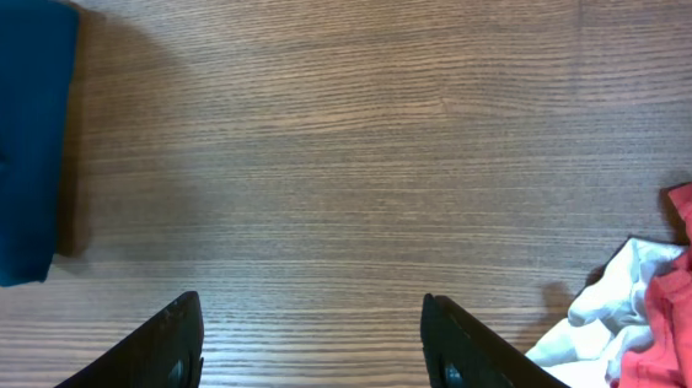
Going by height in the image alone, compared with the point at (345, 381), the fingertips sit higher.
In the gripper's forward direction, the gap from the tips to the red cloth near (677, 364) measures 8.6 cm.
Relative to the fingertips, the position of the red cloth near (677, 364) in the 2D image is lower.
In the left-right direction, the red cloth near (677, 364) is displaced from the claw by 20.0 cm right.
